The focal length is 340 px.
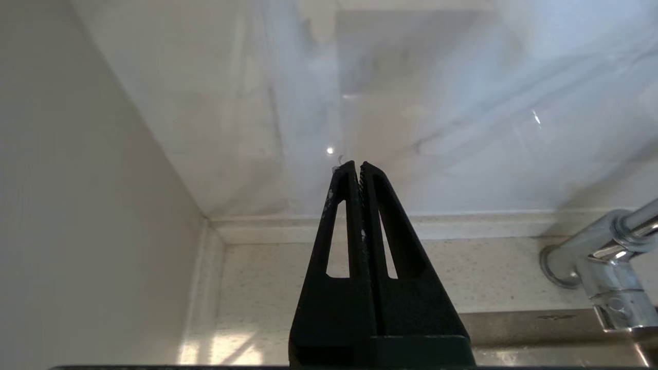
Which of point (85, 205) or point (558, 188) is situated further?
point (558, 188)

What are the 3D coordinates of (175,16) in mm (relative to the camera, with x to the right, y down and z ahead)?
(-89, -100, 193)

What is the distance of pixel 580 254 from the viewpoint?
34.6 cm

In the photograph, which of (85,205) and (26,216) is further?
(85,205)

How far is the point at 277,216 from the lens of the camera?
35.1 cm

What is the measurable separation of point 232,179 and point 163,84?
10.1 centimetres

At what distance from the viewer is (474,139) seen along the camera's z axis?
0.276 meters

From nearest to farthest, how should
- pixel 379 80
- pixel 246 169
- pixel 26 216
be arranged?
pixel 26 216 < pixel 379 80 < pixel 246 169

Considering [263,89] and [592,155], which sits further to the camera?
[592,155]

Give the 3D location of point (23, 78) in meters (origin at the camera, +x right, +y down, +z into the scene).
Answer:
(-0.143, -0.052, 0.155)

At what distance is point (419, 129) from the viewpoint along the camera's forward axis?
10.45 inches

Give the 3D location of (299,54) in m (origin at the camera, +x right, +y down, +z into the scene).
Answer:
(-0.019, -0.086, 0.213)

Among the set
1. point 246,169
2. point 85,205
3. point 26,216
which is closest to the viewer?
point 26,216

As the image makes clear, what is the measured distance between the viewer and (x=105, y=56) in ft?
0.690

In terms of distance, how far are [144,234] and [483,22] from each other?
0.897 ft

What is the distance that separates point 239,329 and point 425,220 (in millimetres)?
228

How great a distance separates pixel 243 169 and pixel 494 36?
211mm

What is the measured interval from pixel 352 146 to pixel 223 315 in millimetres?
216

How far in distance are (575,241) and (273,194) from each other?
0.318 metres

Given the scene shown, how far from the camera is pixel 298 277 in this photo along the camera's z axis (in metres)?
0.375

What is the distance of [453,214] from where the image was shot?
0.369m

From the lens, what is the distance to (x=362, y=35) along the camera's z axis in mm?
204

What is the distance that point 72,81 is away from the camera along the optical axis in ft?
0.605
